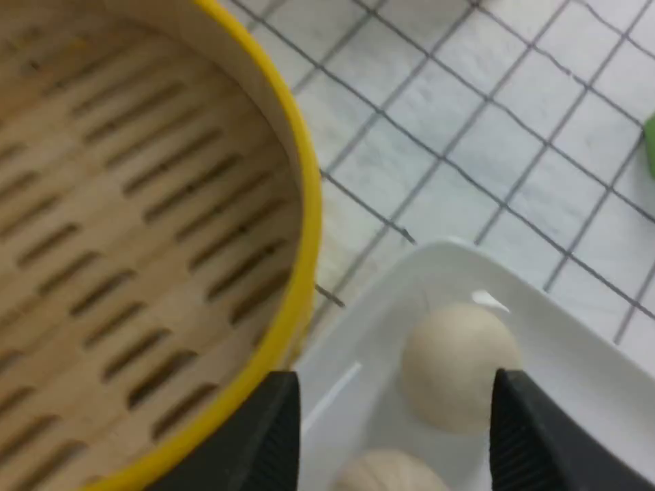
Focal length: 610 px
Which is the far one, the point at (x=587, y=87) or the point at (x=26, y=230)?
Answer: My answer is the point at (x=587, y=87).
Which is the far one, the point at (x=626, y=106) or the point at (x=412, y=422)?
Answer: My answer is the point at (x=626, y=106).
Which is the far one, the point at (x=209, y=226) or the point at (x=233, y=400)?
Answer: My answer is the point at (x=209, y=226).
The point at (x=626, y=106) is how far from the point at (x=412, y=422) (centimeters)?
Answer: Just about 21.7 centimetres.
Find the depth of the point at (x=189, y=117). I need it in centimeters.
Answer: 26.8 centimetres.
